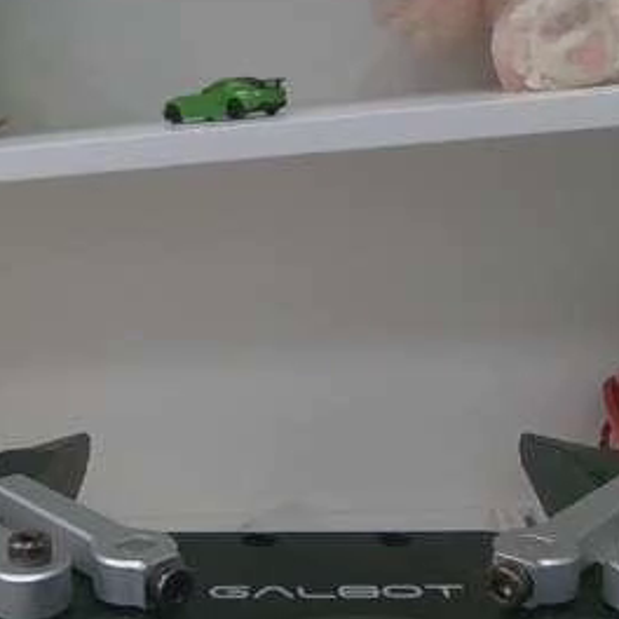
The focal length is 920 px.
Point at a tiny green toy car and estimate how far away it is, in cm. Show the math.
Location: (226, 99)
Edge pixels: (164, 107), (287, 93)
Apparent span = sqrt((287 - 164)**2 + (107 - 93)**2) = 124 px
Physical span ~ 7.9 cm
Distance from the camera = focal length * physical span / apparent span = 920 * 7.9 / 124 = 58.6 cm
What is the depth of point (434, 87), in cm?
69.2
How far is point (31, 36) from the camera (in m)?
0.734
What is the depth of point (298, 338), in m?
0.749
